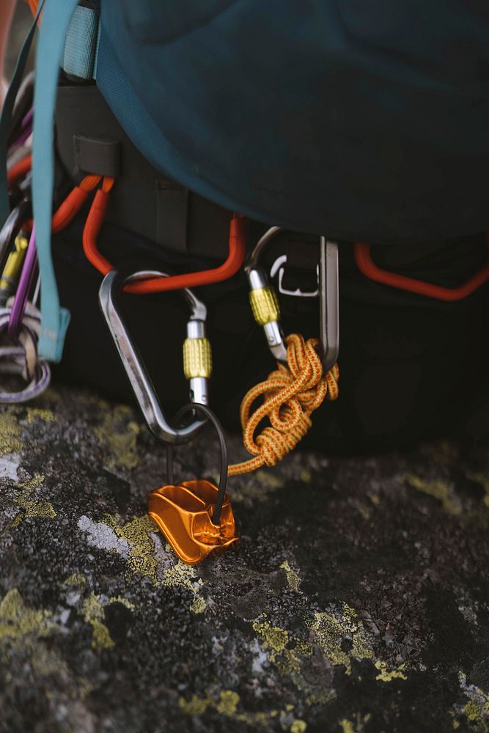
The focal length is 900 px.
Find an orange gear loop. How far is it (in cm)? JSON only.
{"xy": [160, 281], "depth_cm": 54.6}
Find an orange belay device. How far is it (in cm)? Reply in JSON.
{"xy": [192, 519], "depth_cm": 50.6}
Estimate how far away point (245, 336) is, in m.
0.573
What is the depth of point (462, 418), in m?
0.636
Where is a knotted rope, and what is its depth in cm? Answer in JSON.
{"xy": [285, 404], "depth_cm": 53.9}
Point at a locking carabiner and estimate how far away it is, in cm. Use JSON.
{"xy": [136, 362], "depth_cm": 53.1}
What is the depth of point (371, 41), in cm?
41.5
